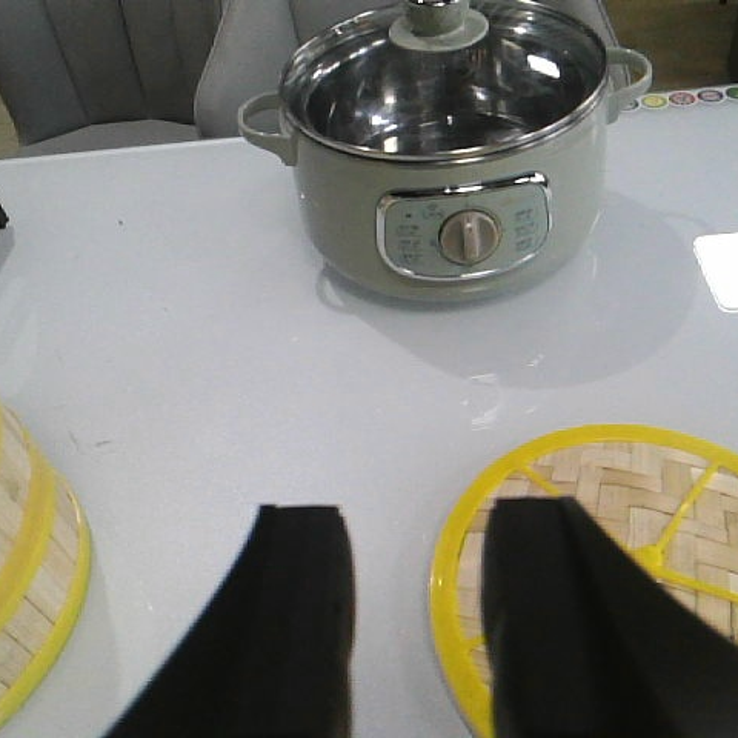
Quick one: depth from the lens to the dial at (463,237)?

50.6 centimetres

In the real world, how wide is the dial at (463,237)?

4.1 centimetres

